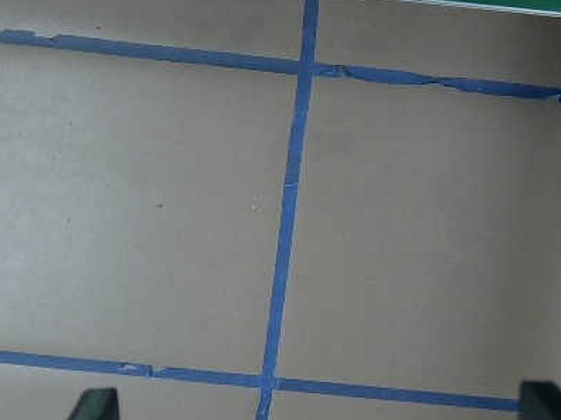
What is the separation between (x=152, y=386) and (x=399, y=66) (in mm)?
303

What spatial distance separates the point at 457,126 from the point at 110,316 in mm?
292

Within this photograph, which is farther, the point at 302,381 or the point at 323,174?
the point at 302,381

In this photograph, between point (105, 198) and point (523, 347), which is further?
point (523, 347)

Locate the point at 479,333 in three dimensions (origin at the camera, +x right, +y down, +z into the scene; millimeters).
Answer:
(151, 93, 510)

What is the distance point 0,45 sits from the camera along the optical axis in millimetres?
446

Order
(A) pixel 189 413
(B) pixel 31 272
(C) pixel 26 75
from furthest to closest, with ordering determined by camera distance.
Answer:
(A) pixel 189 413 > (B) pixel 31 272 > (C) pixel 26 75

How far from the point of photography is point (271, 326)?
1.651 feet

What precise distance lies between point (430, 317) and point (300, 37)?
231 millimetres

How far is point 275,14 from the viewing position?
44.8 centimetres

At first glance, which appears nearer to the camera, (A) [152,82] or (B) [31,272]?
(A) [152,82]

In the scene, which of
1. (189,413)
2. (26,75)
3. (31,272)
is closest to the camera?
(26,75)

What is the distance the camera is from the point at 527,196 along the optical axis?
48.5cm

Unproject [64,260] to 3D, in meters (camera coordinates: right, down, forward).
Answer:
(-0.160, 0.037, 0.486)

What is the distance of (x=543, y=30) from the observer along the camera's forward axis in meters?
0.46

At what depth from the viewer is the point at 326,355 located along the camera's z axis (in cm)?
51.1

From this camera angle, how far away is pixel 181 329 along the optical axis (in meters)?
0.50

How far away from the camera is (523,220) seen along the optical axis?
49.0 cm

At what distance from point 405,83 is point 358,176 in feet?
0.24

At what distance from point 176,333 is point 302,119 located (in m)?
0.19

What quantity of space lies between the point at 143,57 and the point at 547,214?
0.32 metres

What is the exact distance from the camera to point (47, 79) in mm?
453

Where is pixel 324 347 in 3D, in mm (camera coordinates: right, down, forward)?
(34, 104, 509)
